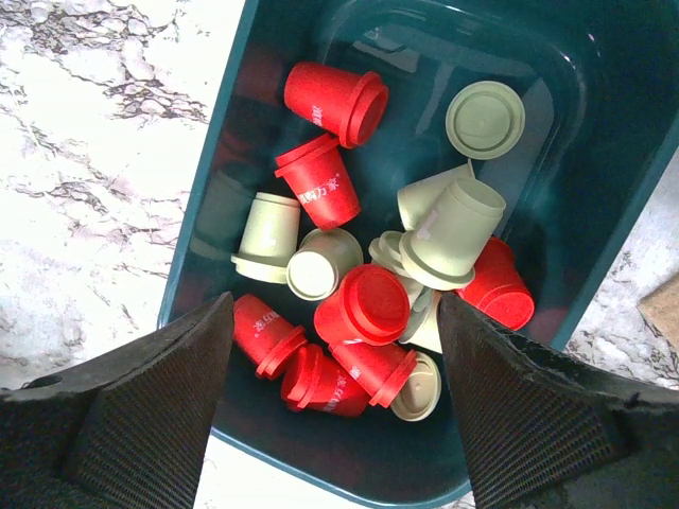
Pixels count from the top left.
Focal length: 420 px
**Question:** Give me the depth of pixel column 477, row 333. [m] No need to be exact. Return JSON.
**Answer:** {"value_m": 0.10}

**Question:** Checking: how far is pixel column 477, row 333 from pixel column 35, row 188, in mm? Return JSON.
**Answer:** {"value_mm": 289}

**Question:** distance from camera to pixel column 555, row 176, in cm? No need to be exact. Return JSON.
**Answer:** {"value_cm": 20}

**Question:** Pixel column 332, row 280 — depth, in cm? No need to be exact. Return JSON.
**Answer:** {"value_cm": 19}

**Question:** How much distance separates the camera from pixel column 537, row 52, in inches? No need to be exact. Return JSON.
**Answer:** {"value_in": 8}

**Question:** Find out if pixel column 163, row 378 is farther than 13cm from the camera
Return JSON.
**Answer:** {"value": false}

